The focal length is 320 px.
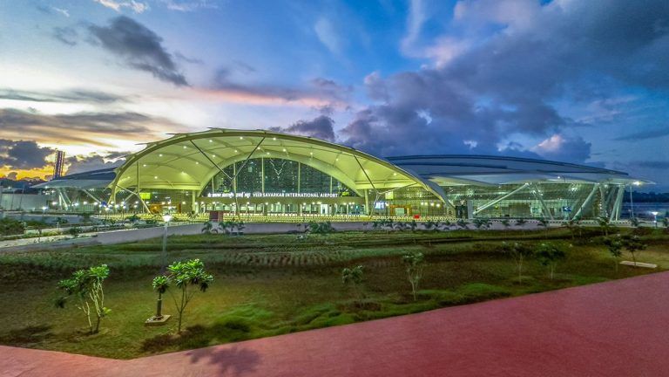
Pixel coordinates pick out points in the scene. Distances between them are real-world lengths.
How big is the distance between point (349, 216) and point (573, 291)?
41.8 meters

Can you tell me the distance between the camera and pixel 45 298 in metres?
14.2

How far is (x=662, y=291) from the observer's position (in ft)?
44.8

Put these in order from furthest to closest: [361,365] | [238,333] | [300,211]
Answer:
[300,211] → [238,333] → [361,365]

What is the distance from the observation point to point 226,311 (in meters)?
12.6

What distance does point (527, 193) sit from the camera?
48750mm

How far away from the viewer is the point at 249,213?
64.6 metres

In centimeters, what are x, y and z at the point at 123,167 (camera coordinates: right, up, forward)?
(-3071, 310, 4591)

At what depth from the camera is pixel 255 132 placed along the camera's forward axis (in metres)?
41.7

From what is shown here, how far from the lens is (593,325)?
32.2 feet

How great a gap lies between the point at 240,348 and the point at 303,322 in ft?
8.36

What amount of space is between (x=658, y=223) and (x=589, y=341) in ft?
144

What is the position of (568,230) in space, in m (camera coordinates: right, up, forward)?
(23.84, -4.31, 32.19)

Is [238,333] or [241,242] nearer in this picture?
[238,333]

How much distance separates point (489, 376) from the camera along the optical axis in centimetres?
694

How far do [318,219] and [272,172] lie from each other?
23840 mm

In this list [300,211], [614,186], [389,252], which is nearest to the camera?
[389,252]

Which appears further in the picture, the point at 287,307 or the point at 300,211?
the point at 300,211

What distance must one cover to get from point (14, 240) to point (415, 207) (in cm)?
5129

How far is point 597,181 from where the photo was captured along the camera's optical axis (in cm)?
4503

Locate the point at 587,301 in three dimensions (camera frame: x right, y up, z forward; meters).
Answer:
(10.05, -4.48, 12.54)

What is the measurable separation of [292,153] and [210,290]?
4870 centimetres

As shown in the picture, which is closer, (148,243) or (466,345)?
(466,345)
